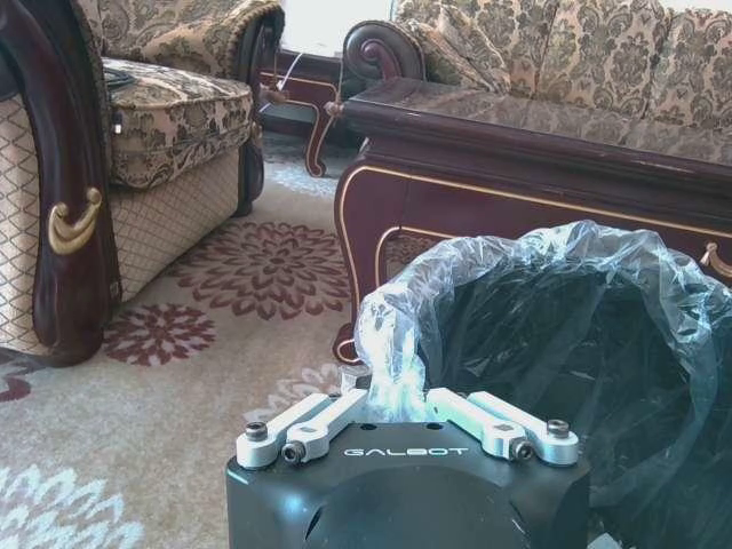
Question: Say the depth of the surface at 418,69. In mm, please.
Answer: 1697 millimeters.

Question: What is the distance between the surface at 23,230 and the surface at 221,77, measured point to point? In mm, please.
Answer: 717 millimeters.

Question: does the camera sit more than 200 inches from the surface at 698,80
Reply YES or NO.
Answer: NO.

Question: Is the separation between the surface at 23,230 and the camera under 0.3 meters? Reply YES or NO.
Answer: NO.

